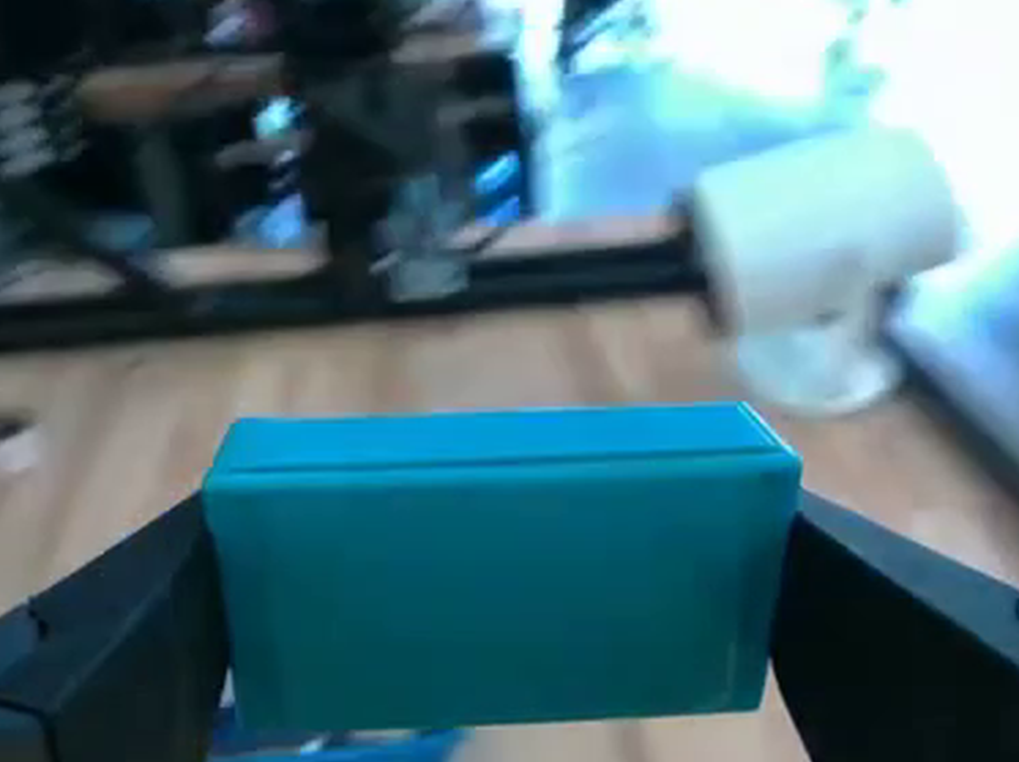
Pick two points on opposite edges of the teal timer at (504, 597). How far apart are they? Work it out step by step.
Physical size ≈ 3.7 cm
Edges: (499, 414), (508, 722)
Size in pixels = √((508 − 499)² + (722 − 414)²) = 308 px
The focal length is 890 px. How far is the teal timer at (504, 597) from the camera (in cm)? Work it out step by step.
Distance = focal length × physical size ÷ size in pixels = 890 × 3.7 ÷ 308 = 10.7 cm
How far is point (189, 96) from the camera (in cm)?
159.8
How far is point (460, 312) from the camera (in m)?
0.72
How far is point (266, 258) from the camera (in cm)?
81.7
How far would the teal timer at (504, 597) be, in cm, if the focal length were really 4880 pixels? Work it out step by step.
Distance = focal length × physical size ÷ size in pixels = 4880 × 3.7 ÷ 308 = 58.6 cm
